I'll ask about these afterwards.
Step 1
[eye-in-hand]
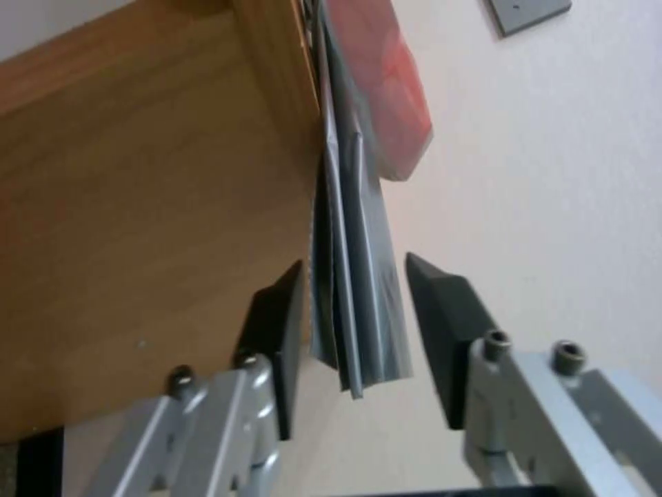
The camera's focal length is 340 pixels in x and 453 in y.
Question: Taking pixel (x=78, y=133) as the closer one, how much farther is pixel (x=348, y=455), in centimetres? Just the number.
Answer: 24.5

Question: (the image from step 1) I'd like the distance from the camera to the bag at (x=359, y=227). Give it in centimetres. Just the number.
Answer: 11.2

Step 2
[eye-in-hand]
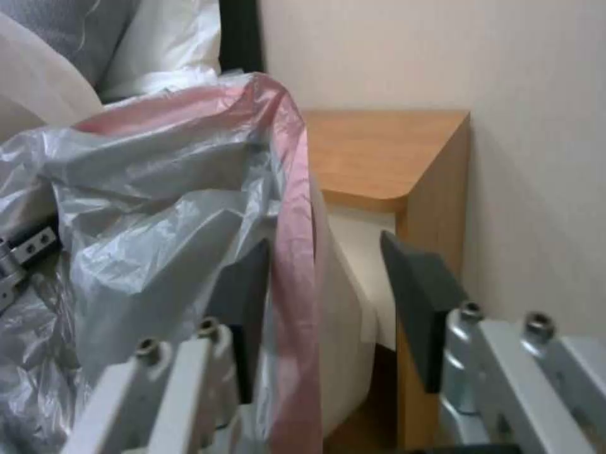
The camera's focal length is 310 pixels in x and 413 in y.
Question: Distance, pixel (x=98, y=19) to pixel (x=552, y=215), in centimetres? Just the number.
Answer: 85.2

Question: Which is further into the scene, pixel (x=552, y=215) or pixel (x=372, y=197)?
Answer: pixel (x=552, y=215)

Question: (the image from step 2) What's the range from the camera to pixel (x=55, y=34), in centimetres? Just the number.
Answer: 50.8

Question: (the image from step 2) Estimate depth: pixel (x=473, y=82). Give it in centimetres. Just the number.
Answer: 52.4

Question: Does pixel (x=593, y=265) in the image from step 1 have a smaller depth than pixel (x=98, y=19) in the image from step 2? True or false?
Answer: true

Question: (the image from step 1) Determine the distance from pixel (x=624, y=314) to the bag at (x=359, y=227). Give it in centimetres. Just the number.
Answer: 35.6

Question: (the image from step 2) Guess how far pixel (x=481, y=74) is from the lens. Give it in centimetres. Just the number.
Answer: 51.3

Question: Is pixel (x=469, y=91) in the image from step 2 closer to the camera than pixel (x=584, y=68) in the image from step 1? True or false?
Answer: false

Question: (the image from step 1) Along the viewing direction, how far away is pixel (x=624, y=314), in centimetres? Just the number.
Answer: 32.5

